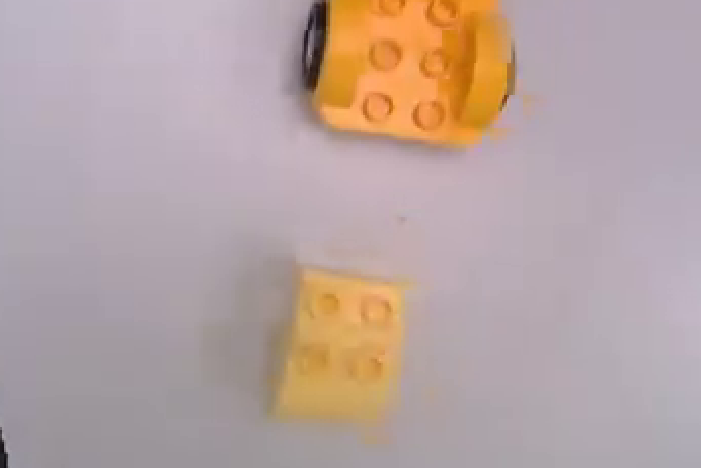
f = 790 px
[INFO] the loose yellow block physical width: 1.5 inches
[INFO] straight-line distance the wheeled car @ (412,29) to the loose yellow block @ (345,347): 3.8 inches
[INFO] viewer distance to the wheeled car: 9.4 inches
